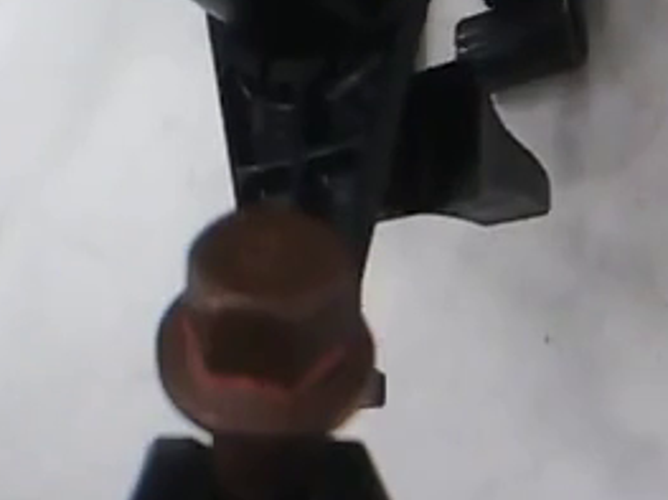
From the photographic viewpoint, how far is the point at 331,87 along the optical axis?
21.4cm

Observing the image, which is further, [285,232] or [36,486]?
[36,486]

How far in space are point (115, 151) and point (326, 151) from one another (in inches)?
7.49

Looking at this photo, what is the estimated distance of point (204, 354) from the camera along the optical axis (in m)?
0.097

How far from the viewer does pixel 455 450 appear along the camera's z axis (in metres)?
0.320

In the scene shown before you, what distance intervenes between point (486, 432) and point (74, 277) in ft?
0.478

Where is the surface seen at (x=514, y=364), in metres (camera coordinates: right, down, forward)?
(0.044, 0.028, 0.314)

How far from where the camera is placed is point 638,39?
306mm

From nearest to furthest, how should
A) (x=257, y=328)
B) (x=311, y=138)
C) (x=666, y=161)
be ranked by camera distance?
1. (x=257, y=328)
2. (x=311, y=138)
3. (x=666, y=161)

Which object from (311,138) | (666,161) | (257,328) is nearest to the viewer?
(257,328)

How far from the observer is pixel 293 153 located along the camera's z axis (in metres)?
0.217

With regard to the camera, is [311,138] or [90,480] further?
[90,480]

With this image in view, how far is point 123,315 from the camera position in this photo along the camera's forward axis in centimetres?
38.1

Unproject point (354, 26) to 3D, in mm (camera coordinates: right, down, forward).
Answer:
(3, -37, 206)

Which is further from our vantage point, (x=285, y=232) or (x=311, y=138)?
(x=311, y=138)

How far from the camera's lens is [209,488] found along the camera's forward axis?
107mm

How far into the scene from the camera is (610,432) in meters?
0.301

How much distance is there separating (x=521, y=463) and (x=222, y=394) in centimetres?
22.4

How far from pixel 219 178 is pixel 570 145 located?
0.364 ft

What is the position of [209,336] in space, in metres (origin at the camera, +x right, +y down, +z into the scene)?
(-0.009, 0.007, 0.096)

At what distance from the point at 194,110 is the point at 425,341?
0.108m

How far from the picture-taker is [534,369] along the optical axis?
1.023 feet
